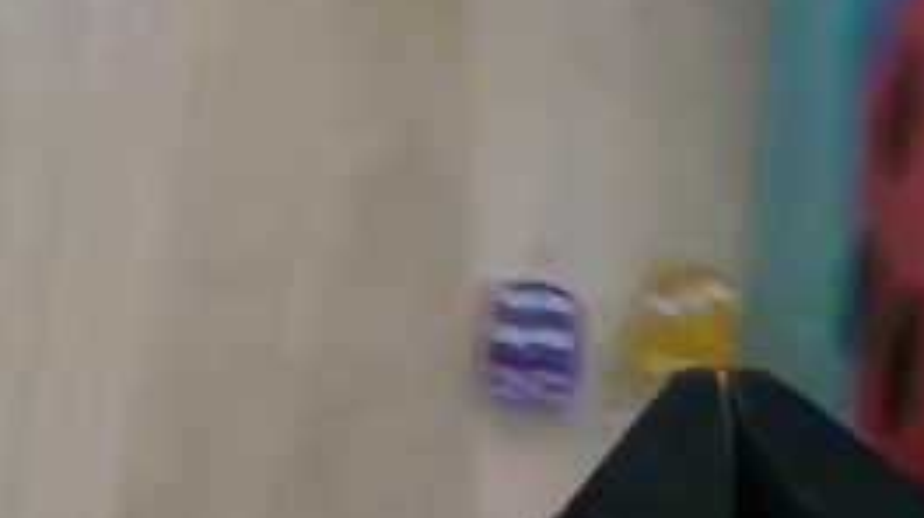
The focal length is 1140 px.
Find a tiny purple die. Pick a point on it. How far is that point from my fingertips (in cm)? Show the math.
Where the fingertips would meet: at (723, 420), depth: about 10.9 cm
Tiny purple die: at (537, 320), depth: about 17.5 cm
Forward = object depth - fingertip depth = 17.5 - 10.9 = 6.6 cm
Right of the fingertips: about -2.2 cm
Down from the fingertips: about -0.4 cm
Total distance = sqrt(forward^2 + right^2 + down^2) = sqrt(6.6^2 + (-2.2)^2 + (-0.4)^2) = 7.0 cm
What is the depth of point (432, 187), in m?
0.19
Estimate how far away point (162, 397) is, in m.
0.16
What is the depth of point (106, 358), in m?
0.17
